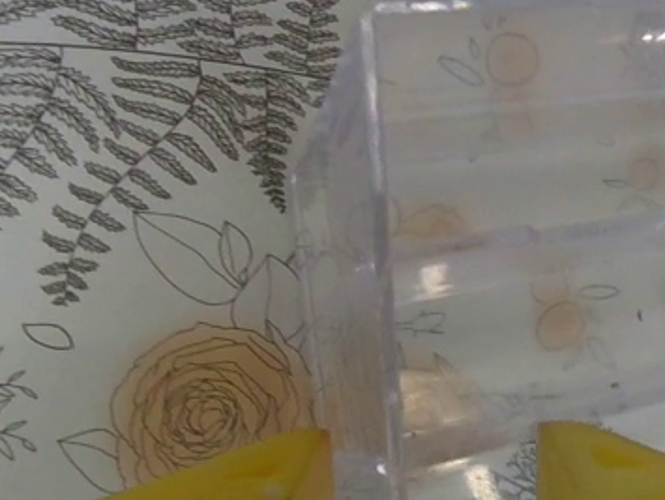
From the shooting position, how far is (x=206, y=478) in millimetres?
81

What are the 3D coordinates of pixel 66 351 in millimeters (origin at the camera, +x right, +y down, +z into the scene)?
(-51, 19, 150)

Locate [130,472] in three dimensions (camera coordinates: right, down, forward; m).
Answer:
(-0.040, 0.044, 0.155)

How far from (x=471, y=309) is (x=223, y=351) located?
55 mm

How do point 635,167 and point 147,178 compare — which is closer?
point 147,178

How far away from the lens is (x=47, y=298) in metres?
0.148

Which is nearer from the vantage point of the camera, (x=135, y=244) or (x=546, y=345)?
(x=135, y=244)

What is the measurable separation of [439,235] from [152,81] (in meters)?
0.067

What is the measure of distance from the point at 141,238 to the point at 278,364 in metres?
0.038

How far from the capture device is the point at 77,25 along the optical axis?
14.3 centimetres

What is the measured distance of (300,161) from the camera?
15.4 cm

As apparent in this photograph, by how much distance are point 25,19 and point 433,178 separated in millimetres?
86

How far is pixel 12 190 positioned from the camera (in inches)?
5.67

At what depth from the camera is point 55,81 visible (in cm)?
14.3

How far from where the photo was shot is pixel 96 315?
150mm

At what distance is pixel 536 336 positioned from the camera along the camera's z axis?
16.9 centimetres
